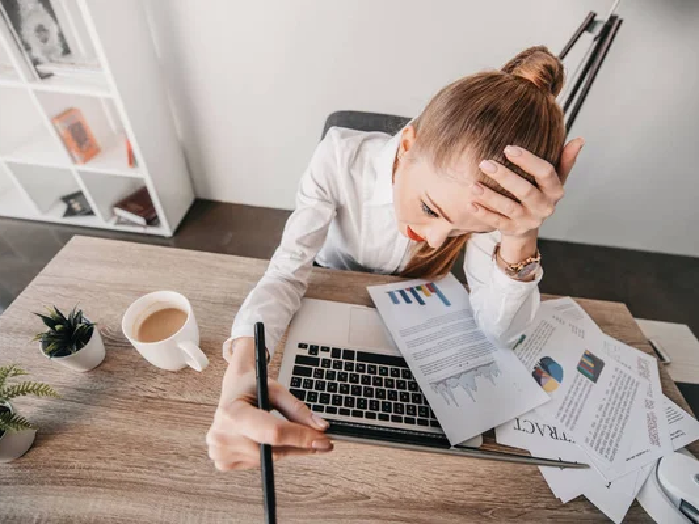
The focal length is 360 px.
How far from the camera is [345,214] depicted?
1.00 m

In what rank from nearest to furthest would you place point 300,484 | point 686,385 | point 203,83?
point 300,484 < point 686,385 < point 203,83

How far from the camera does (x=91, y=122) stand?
181 centimetres

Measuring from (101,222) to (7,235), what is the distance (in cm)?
47

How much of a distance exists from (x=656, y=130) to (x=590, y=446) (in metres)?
1.77

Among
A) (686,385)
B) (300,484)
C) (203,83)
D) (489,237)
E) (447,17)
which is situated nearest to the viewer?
(300,484)

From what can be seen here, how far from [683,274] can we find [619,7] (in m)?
1.54

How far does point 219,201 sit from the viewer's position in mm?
2236

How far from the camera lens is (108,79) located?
4.71 ft

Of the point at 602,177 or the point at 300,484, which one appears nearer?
the point at 300,484

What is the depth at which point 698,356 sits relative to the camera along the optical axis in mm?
1302

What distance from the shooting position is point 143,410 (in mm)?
593

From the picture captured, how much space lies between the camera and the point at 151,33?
5.28 ft

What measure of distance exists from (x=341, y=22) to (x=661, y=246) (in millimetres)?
2188

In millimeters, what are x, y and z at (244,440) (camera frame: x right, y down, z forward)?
(-137, 235, 479)

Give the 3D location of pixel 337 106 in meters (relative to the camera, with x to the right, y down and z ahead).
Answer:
(-0.06, -0.74, 1.74)

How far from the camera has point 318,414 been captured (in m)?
0.60

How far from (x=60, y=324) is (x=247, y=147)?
1540 millimetres

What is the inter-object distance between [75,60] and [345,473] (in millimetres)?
1906

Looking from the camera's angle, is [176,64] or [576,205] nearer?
[176,64]

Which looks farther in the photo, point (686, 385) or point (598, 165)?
point (598, 165)

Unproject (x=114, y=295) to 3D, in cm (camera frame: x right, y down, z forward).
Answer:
(-47, 7, 74)

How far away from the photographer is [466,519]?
0.53 meters
